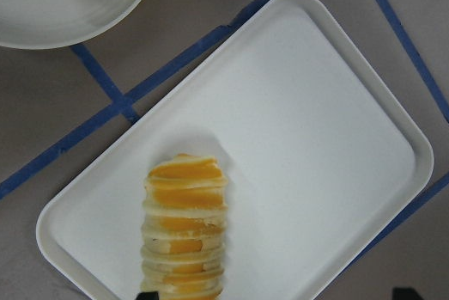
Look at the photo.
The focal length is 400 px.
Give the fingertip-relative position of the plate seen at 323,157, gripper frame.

5.9 centimeters to the right, 3.4 centimeters up and 20.3 centimeters forward in the hand's frame.

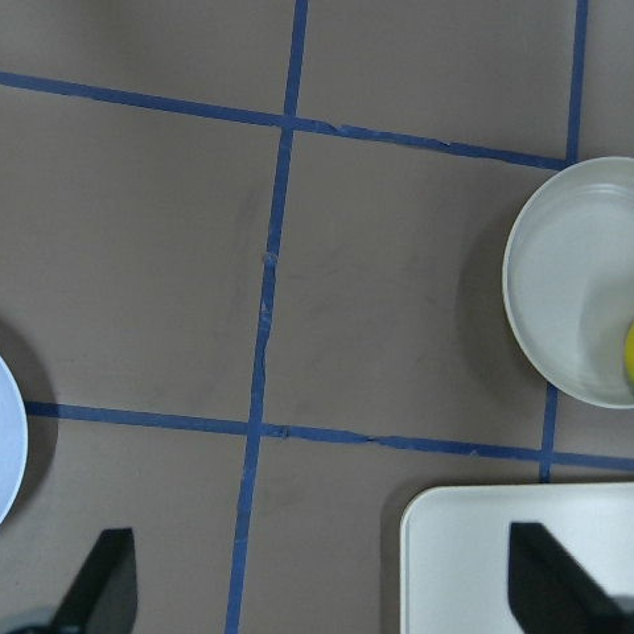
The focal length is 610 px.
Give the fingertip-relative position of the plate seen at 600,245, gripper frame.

25.3 centimeters to the right, 7.8 centimeters up and 34.9 centimeters forward in the hand's frame.

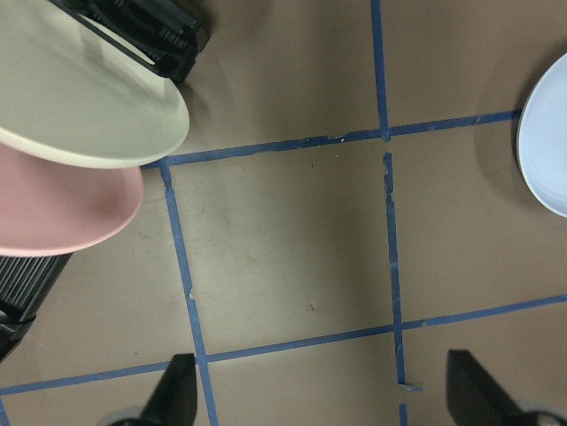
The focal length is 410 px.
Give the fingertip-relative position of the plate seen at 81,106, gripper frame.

17.2 centimeters to the left, 12.3 centimeters up and 17.2 centimeters forward in the hand's frame.

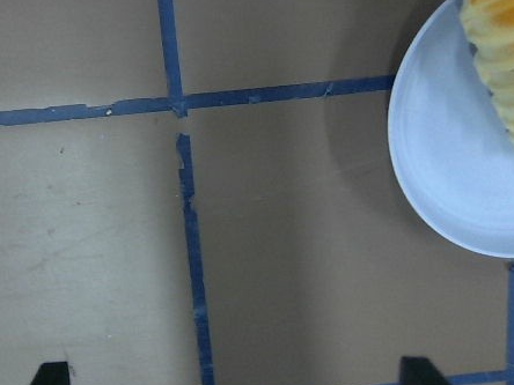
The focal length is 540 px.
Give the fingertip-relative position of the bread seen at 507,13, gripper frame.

17.2 centimeters to the right, 13.7 centimeters up and 16.9 centimeters forward in the hand's frame.

